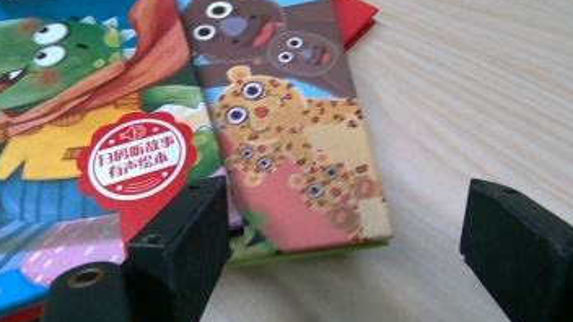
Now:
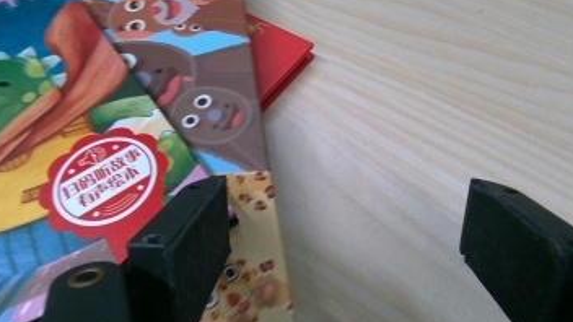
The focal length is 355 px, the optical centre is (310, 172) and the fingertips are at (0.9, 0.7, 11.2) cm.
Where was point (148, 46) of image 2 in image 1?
out of view
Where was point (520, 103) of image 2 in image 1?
[562, 69]
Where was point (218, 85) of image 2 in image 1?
[307, 30]
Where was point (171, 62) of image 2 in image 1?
[263, 10]
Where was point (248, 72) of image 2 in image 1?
[331, 22]
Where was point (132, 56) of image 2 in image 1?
[227, 3]
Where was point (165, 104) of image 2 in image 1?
[259, 45]
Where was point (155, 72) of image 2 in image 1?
[250, 17]
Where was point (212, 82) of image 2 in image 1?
[301, 28]
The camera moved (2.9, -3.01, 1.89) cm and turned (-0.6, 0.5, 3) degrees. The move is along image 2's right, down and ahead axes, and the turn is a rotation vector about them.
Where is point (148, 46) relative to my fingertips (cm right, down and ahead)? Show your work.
Same point in image 1: out of view, so can't triangulate
Estimated depth ≈ 14.6 cm
Right of the camera = (x − centre x) × depth / focal length = (148 − 310) × 14.6 / 355 = -6.7 cm
Down from the camera = (y − centre y) × depth / focal length = (46 − 172) × 14.6 / 355 = -5.2 cm
From the fingertips = (right, down, depth) − fingertips = (-6.7, -5.2, 14.6) − (0.9, 0.7, 11.2) = (-7.6, -5.9, 3.4) cm
If I closed now, would that point be between the fingertips? no
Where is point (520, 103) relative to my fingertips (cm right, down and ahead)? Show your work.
Same point in image 1: (562, 69)
Lens distortion: small
Corrected for the turn = (562, 69) rotated by (0.6, -0.5, -3) degrees = (552, 53)
Parallax in y = 53 − 103 = -50 px
Pixels from centre = 53 − 172 = -119 px
Depth = (focal length × move down − pixels from centre × move ahead) / parallax = (355 × (-3.01) − (-119) × 1.89) / (-50) = (-1068.55 − (-224.91)) / (-50) = -843.64 / (-50) = 16.9 cm
Right of the camera = (x − centre x) × depth / focal length = (520 − 310) × 16.9 / 355 = 10.0 cm
Down from the camera = (y − centre y) × depth / focal length = (103 − 172) × 16.9 / 355 = -3.3 cm
From the fingertips = (right, down, depth) − fingertips = (10.0, -3.3, 16.9) − (0.9, 0.7, 11.2) = (9.1, -4.0, 5.7) cm
If I closed now, would that point be between the fingertips? no
